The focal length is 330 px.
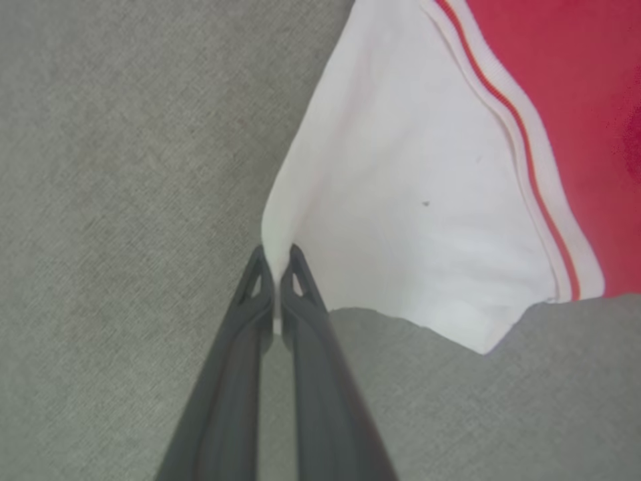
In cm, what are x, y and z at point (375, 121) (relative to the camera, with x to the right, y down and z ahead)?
(2.4, -5.3, 14.6)

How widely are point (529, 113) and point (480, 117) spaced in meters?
0.02

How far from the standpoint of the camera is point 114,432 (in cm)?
15.3

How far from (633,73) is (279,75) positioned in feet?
0.53

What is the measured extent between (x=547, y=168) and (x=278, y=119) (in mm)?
124

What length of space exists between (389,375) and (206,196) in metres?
0.12

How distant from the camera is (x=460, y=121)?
0.15 m

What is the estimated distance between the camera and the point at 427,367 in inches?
6.20

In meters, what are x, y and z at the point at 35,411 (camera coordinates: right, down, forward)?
(-0.147, 0.090, 0.152)

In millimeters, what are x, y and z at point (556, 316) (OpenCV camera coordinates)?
(111, 36, 160)

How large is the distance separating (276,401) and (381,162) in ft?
0.40

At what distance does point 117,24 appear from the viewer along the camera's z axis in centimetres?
14.8

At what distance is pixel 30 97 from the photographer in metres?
0.15

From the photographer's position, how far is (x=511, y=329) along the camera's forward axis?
0.16m

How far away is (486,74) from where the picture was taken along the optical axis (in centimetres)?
14.8

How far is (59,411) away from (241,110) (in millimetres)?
178

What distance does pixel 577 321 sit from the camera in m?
0.16

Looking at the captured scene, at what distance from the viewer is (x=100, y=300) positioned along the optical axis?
0.15 metres
